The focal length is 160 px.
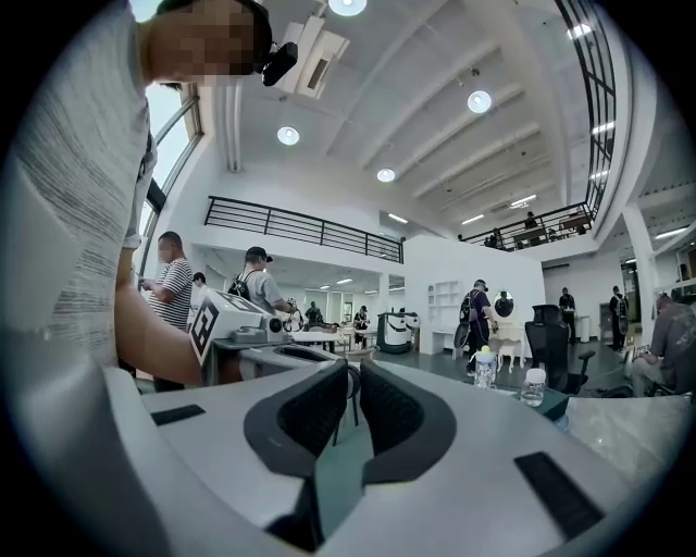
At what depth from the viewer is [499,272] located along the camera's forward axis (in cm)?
301.5

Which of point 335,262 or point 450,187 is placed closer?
point 335,262

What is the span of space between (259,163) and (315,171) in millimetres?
1758

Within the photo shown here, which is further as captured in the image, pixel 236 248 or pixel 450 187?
pixel 450 187

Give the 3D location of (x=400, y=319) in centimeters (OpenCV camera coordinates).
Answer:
(134.6, 108.9, 424.5)

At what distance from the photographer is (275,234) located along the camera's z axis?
3953 millimetres

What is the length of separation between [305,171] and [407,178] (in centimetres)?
387.7

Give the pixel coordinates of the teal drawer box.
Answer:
[558, 405]

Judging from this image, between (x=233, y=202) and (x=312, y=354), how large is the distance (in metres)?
4.867

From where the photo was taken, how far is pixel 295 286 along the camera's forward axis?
7177mm

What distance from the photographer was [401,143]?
427.6 centimetres

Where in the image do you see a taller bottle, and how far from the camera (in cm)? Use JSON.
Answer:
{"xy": [485, 368], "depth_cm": 52.1}

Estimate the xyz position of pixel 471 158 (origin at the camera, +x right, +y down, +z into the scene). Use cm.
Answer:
(417.2, -417.0, 414.7)

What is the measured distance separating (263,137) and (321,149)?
71.65 inches

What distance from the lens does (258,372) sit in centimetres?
12.8

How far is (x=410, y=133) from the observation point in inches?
153.69

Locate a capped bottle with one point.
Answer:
(532, 386)

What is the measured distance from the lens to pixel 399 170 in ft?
17.189

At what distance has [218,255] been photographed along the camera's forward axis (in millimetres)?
4439

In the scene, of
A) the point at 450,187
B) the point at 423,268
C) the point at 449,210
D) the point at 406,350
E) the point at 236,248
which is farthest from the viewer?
the point at 449,210
